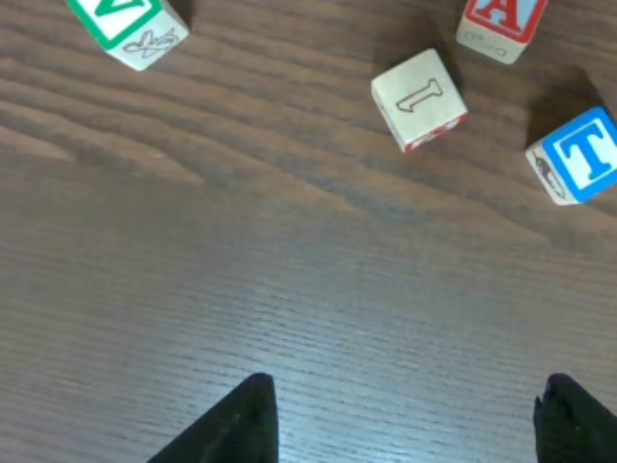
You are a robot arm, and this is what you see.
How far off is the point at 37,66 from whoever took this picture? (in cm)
That's 27.6 cm.
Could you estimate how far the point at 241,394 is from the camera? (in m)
Around 0.088 m.
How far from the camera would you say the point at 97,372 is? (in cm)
That's 27.5 cm.
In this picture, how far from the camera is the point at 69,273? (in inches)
10.9 in or so.
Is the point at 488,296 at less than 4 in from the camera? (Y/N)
N
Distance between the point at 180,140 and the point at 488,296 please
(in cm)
About 15.7 cm, straight-line.
